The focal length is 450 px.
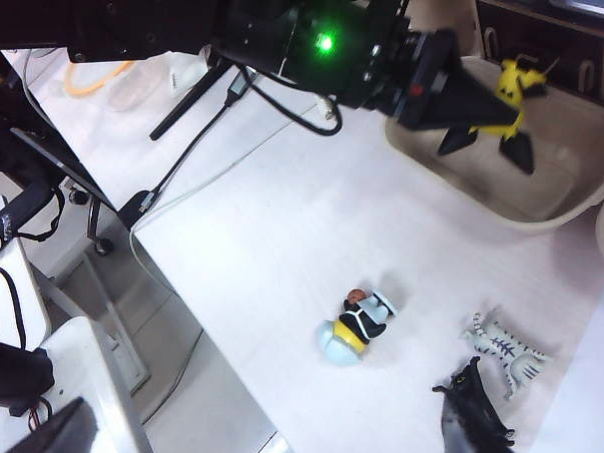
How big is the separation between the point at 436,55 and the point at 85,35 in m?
0.186

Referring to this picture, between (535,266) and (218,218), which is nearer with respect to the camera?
(535,266)

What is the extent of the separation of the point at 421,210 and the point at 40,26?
0.309 meters

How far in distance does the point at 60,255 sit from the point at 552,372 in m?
2.038

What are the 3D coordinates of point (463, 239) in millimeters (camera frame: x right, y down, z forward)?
(135, 11, 376)

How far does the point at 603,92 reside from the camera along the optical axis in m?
0.321

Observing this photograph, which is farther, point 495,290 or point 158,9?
point 495,290

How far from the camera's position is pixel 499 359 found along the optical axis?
12.74 inches

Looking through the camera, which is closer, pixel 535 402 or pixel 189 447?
pixel 535 402

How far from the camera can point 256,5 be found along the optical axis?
0.246 metres

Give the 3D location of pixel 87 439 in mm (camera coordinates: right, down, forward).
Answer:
(-42, 42, 91)

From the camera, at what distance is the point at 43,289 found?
1.560 metres

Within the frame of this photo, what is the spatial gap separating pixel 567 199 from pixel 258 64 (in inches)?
10.09

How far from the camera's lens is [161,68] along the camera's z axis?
72.1 cm

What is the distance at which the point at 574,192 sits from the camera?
0.349 metres

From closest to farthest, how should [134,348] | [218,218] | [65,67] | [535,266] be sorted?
[535,266]
[218,218]
[65,67]
[134,348]

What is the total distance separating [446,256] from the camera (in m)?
0.375

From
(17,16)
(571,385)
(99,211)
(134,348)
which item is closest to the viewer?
(17,16)

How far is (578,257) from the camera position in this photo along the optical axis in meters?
0.331

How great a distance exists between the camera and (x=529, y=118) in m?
0.370

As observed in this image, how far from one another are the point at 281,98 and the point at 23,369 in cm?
41.2

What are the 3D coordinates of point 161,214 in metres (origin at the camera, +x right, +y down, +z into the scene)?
(-0.174, -0.015, 0.564)

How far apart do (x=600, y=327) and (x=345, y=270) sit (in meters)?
0.196
